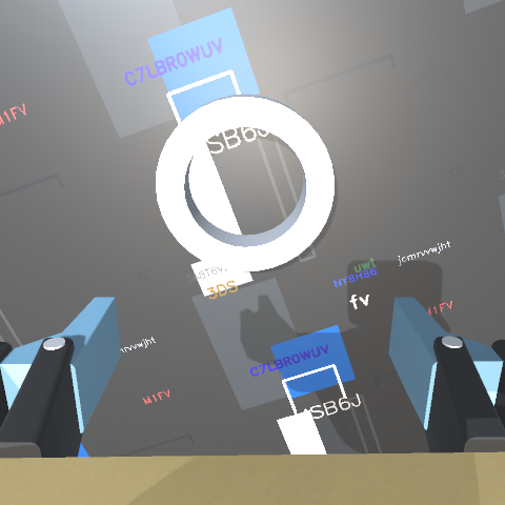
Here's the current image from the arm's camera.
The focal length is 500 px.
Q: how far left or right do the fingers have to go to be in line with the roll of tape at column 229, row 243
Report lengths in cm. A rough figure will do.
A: 2 cm left
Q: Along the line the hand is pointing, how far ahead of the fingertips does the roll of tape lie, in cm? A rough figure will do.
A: 18 cm
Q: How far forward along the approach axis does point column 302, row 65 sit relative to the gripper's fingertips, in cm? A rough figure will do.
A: 20 cm
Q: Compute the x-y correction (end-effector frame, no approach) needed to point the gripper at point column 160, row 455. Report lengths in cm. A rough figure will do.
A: 8 cm left, then 23 cm down
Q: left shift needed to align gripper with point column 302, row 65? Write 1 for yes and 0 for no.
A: 0
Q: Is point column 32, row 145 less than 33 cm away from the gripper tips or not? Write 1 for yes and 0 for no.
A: 1
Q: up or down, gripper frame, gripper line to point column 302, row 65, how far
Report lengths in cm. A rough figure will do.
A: 7 cm up
